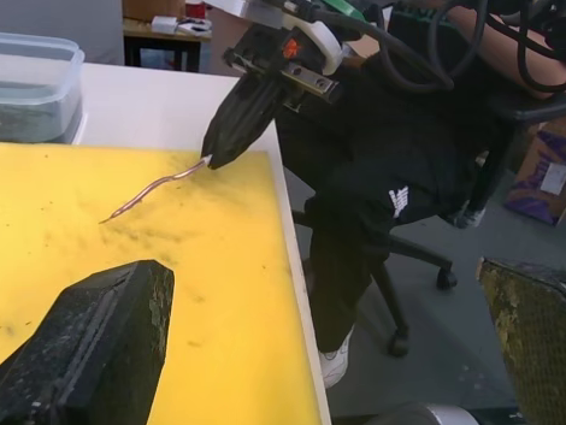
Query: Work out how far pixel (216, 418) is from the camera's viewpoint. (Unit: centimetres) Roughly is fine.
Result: around 20 centimetres
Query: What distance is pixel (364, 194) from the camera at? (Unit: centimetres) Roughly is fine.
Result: around 87 centimetres
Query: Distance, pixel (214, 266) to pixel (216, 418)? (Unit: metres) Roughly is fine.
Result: around 0.10 metres
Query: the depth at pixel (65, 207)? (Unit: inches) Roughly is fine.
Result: around 12 inches
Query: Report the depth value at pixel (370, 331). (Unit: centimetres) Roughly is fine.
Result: around 126 centimetres
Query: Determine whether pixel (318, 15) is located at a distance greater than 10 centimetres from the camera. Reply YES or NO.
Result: YES
